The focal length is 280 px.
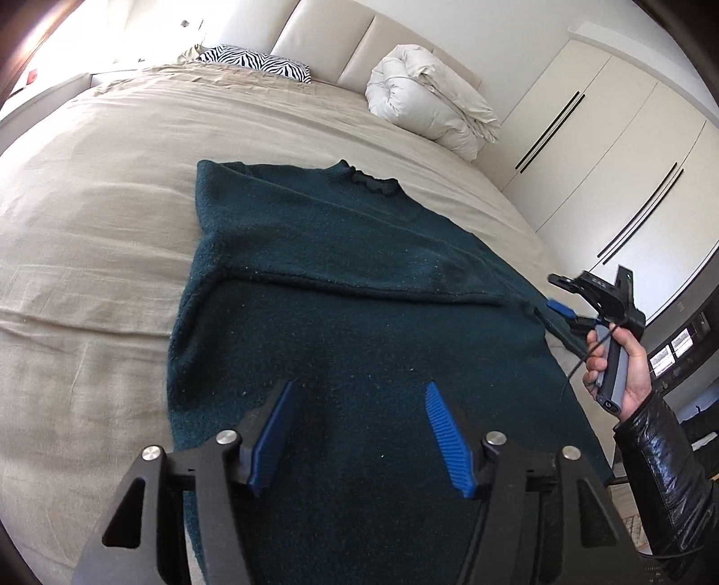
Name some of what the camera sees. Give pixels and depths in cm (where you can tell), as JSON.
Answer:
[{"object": "rolled white duvet", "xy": [431, 104], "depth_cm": 96.8}, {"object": "dark teal knitted sweater", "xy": [341, 288], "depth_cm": 21.0}, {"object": "beige bed cover", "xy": [99, 234]}, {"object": "zebra pillow", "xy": [255, 62]}]

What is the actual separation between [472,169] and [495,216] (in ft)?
1.995

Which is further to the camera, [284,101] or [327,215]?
[284,101]

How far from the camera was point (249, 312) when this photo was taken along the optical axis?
0.164 meters

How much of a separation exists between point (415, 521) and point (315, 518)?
63 millimetres

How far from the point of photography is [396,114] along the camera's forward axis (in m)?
1.010

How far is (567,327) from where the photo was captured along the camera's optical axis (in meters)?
0.468

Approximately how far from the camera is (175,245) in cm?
16.7

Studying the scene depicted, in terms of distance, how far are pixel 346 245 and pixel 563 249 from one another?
188.2cm

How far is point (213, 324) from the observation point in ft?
0.481

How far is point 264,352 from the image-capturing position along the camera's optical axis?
0.507 ft

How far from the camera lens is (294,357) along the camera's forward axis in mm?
163

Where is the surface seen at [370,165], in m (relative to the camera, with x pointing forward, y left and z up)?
(0.478, -0.025, 0.274)

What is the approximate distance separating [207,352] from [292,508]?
0.095m

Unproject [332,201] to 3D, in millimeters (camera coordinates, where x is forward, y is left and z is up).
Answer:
(302, 29, 124)

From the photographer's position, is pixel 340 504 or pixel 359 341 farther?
pixel 359 341

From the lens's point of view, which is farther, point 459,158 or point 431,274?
point 459,158

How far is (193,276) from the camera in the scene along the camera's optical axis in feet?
0.503
